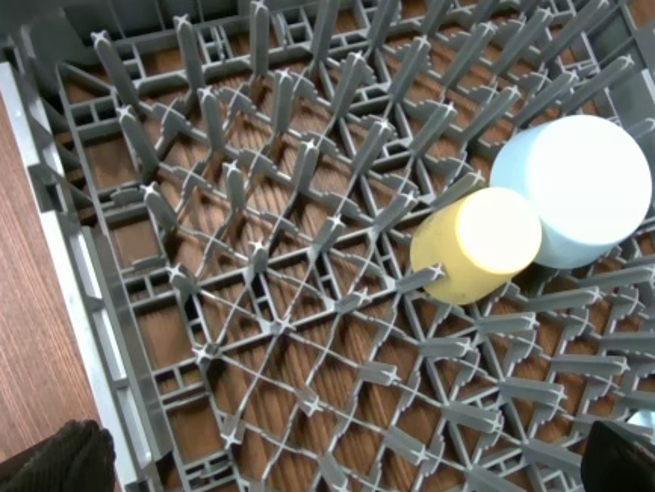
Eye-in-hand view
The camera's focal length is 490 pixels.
Tell me how much farther the gripper must advance to line up with the yellow cup.
(A) 375 millimetres (B) 218 millimetres (C) 74 millimetres (D) 127 millimetres
B
Which way, and how far, should the hand shift sideways to be centered on the yellow cup?
(A) left 82 millimetres (B) right 82 millimetres
B
